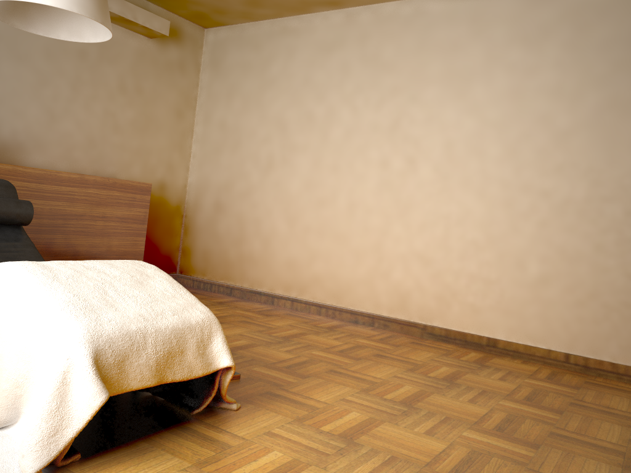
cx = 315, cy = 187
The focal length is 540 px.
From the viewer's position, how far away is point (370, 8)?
14.1 ft

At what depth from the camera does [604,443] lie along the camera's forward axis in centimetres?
212

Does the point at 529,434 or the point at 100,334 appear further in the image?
the point at 529,434

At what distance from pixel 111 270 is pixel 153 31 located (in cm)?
306

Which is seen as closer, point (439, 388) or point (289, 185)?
point (439, 388)

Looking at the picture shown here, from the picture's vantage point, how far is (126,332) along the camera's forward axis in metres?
1.67

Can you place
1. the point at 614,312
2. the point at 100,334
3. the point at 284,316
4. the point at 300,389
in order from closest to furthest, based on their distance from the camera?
the point at 100,334 < the point at 300,389 < the point at 614,312 < the point at 284,316

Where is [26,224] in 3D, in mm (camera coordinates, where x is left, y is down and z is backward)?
(1462, 187, -2756)

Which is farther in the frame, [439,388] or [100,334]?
[439,388]

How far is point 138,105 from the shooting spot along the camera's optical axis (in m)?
4.69

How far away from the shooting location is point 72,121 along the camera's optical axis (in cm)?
419

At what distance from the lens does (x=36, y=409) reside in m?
1.48

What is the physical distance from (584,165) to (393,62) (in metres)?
1.56

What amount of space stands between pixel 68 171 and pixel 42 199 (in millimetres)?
652

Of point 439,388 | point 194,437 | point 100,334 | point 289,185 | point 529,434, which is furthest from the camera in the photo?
point 289,185

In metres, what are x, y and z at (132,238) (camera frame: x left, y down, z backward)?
(1.41, 0.39, -4.18)

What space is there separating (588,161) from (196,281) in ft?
11.1

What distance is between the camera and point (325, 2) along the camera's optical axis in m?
4.34

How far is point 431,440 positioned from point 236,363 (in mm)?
1098

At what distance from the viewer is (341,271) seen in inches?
165

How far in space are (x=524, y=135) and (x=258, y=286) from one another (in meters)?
2.44

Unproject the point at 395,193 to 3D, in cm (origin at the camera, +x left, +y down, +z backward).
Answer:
(-59, 4, -402)

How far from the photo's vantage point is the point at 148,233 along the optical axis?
4.85 metres
